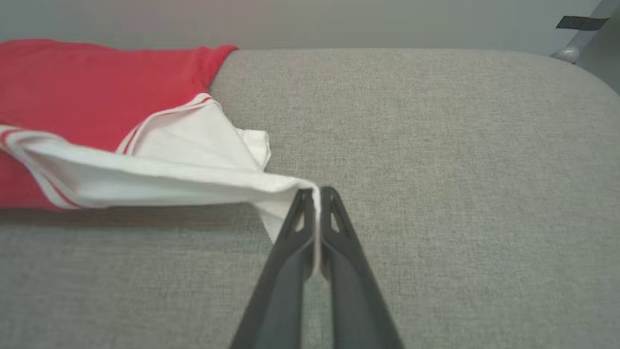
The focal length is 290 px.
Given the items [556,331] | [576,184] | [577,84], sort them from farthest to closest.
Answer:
[577,84], [576,184], [556,331]

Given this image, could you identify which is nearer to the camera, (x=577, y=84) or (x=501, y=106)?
(x=501, y=106)

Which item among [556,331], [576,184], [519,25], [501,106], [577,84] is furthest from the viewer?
[519,25]

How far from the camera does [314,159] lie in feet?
0.63

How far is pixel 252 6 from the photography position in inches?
16.53

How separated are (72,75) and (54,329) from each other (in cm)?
19.6

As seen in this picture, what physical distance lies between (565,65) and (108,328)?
1.340 feet

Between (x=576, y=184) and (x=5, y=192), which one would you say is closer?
(x=5, y=192)

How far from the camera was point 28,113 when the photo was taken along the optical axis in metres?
0.20

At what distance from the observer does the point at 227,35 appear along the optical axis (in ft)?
1.52

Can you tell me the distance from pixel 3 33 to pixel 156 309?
0.68 meters

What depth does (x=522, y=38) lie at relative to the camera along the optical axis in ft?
1.40

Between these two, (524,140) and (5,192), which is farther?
(524,140)

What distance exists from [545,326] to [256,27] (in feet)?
1.57

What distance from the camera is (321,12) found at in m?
0.42

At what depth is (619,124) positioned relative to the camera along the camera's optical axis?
22.2cm

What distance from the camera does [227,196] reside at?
0.14 meters

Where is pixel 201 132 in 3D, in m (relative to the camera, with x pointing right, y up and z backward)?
(-0.068, 0.026, -0.181)

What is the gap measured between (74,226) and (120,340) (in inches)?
2.96

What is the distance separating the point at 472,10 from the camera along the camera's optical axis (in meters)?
0.40

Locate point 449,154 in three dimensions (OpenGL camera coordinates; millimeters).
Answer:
(94, 13, -196)

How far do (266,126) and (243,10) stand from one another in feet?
1.02

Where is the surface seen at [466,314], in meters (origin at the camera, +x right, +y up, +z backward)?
(0.079, -0.070, -0.146)
